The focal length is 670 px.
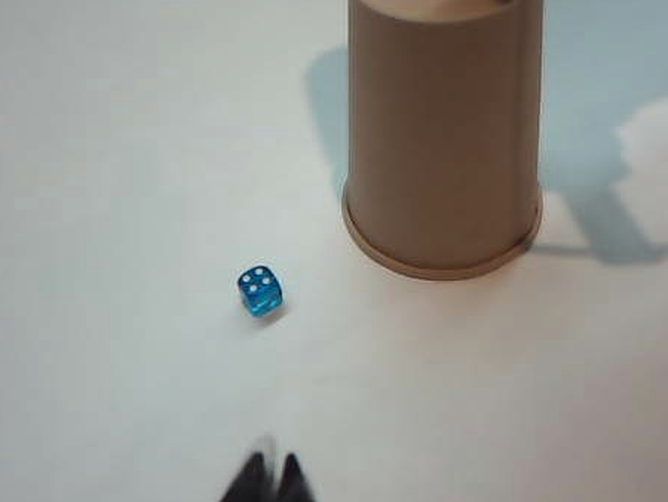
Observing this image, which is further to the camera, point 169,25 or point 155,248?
point 169,25

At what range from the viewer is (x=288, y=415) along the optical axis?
0.668 feet

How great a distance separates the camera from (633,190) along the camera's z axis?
0.798 feet

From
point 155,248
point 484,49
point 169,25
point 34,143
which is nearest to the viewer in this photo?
point 484,49

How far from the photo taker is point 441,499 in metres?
0.184

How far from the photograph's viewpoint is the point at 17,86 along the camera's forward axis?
32.3 centimetres

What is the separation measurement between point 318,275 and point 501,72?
9.5 centimetres

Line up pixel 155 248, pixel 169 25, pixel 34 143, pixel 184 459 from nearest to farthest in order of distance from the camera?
pixel 184 459 < pixel 155 248 < pixel 34 143 < pixel 169 25

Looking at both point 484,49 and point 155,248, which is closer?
point 484,49

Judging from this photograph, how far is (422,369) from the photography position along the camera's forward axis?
0.683 ft

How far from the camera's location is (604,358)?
20.4cm

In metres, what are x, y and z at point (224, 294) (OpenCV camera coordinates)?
(-0.038, 0.015, 0.233)

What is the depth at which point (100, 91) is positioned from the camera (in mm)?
314

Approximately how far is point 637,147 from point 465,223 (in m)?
0.093

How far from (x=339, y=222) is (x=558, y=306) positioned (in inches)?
3.22

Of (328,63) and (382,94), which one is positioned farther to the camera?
(328,63)

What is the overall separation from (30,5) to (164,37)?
0.308 ft

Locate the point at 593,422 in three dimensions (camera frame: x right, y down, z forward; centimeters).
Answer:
(7.3, 4.8, 19.2)

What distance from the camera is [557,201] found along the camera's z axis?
0.244 meters

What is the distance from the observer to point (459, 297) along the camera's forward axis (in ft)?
0.732

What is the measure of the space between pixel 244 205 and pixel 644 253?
143 millimetres

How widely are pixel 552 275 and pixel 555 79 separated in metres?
0.105

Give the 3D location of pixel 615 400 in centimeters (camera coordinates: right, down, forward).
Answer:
(8.0, 4.2, 19.6)
